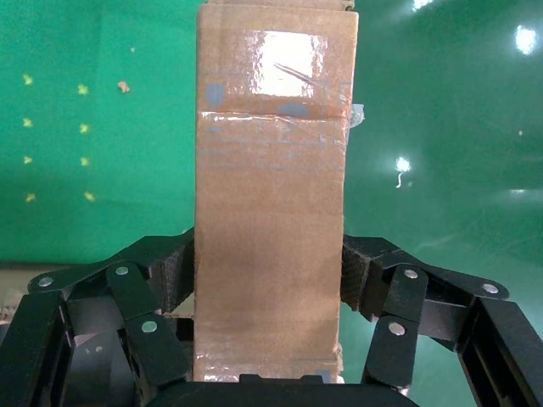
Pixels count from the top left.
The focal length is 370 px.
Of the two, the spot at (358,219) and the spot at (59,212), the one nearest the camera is the spot at (59,212).
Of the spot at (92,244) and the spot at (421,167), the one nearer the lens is the spot at (92,244).
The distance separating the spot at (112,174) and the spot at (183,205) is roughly 11.4 centimeters.
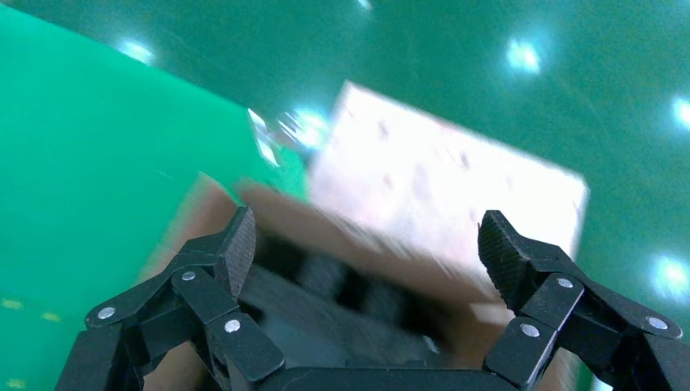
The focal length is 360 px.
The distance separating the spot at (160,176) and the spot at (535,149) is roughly 51.8 centimeters.
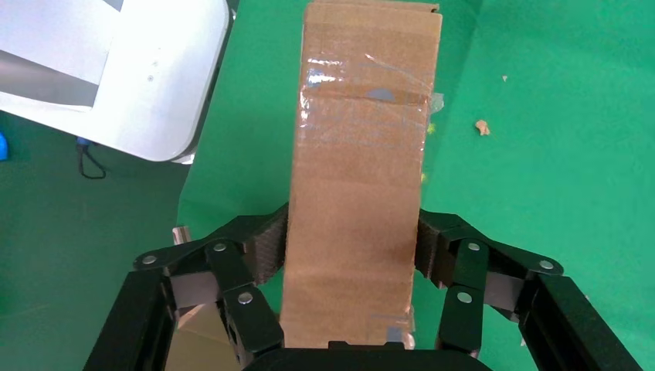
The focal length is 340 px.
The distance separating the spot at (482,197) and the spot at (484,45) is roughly 16.7 centimeters.
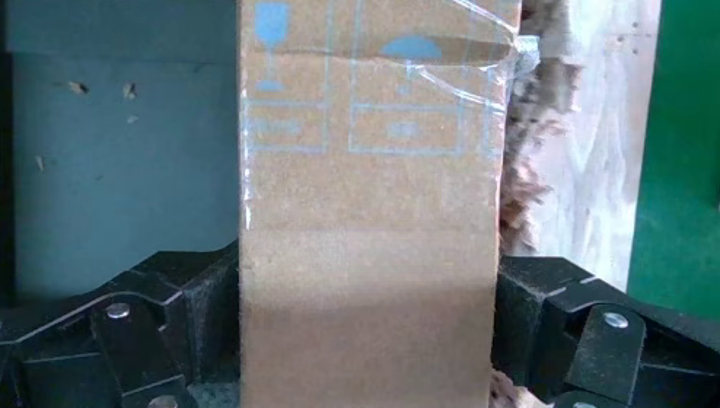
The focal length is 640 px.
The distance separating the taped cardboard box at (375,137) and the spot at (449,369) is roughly 5.1 centimeters.
